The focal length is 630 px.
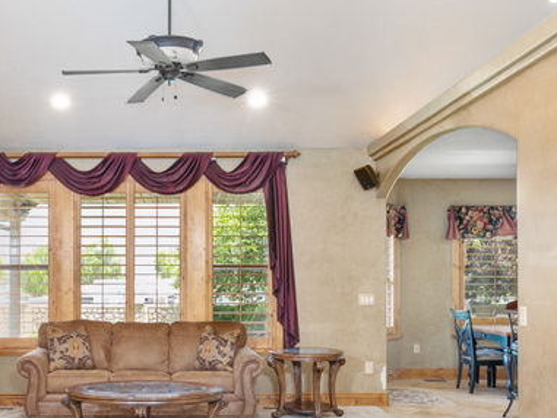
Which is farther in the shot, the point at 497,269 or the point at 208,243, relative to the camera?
the point at 497,269

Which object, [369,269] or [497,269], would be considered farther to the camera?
[497,269]

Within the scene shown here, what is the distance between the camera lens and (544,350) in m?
3.68

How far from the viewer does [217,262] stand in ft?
22.2

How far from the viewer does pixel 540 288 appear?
3774 millimetres

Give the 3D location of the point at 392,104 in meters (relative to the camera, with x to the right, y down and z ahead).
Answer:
(0.99, -0.92, 6.39)

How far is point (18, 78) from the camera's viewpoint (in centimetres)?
547

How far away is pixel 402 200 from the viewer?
8.97m

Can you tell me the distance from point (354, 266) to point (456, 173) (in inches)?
100

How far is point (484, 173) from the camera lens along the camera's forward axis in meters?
8.88

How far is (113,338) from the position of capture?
236 inches

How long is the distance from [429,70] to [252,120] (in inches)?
65.2

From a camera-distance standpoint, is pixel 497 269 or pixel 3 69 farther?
pixel 497 269

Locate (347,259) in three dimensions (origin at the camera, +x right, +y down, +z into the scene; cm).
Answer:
(68, 58, 699)

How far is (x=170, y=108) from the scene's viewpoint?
6.17 metres

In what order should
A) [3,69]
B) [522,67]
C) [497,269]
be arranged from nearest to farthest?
[522,67]
[3,69]
[497,269]

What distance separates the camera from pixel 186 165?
263 inches

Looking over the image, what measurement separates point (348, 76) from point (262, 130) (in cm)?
113

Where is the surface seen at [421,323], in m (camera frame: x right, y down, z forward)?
(1.85, 1.59, 8.83)

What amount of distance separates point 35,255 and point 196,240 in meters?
1.74

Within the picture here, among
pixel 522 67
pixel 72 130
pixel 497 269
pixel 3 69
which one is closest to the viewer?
pixel 522 67

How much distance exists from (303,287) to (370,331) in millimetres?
850

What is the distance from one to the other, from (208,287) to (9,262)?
7.07 ft
